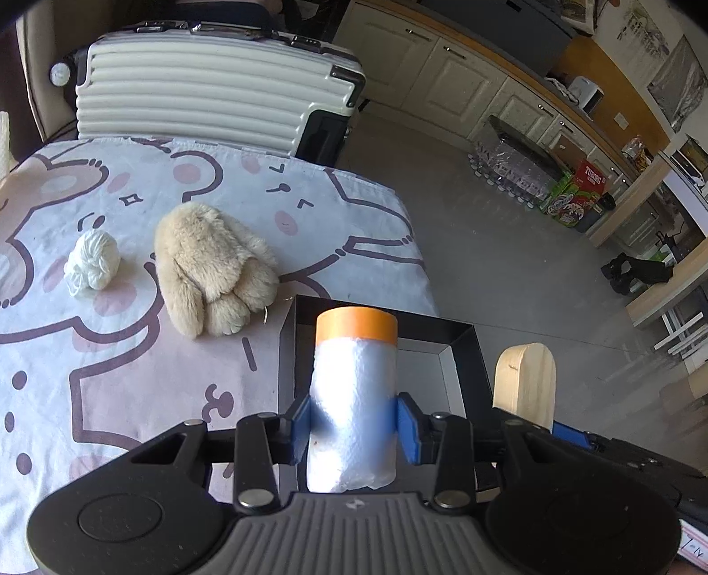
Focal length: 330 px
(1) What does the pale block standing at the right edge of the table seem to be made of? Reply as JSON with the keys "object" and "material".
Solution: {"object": "pale block", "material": "wood"}
(2) How much farther off is the surface at (x=533, y=108) than the roll near (x=355, y=399) in centimeters? Reply in plain English.
Solution: How much farther the surface at (x=533, y=108) is than the roll near (x=355, y=399) from the camera: 110.8 centimeters.
(3) In this image, which is closer: the surface at (x=306, y=136) or the ribbed white suitcase near (x=203, y=103)? Reply in plain English.
Solution: Comparing the surface at (x=306, y=136) with the ribbed white suitcase near (x=203, y=103), the nearer to the camera is the ribbed white suitcase near (x=203, y=103).
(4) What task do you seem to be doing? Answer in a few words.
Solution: Moving an object into or out of a box
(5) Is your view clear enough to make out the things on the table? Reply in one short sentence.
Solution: Yes, the things on the table are well lit and clear enough to make out.
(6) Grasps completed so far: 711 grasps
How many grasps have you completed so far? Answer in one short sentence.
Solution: I have completed 711 grasps so far.
(7) I need to know: is the cartoon-print sheet near (x=109, y=355) over 17 centimeters from the camera? (yes/no)
Solution: Yes.
(8) From this vantage point, how far off is the surface at (x=225, y=454) in centimeters? Reply in plain English.
Solution: Relative to the camera, the surface at (x=225, y=454) sits at a depth of 8.7 centimeters.
